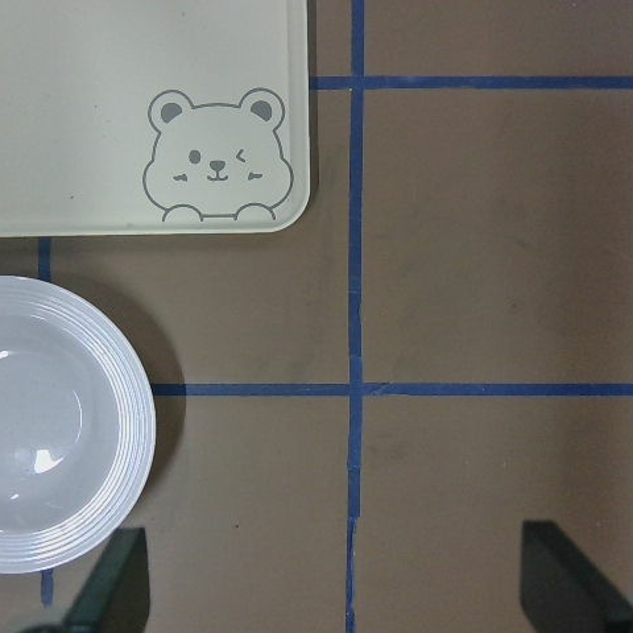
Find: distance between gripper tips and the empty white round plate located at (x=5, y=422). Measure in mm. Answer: 400
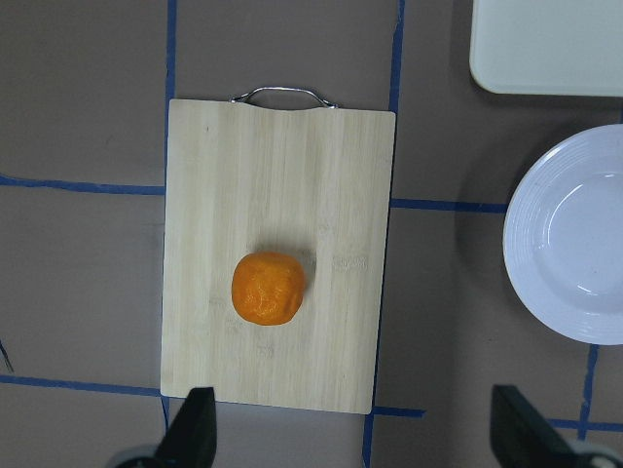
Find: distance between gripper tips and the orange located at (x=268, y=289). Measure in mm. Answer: 281
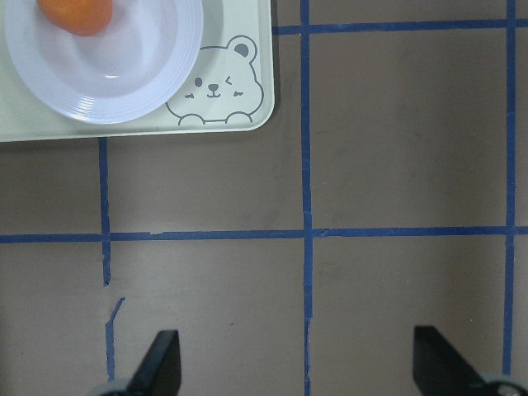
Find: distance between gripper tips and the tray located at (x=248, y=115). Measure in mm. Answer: 331
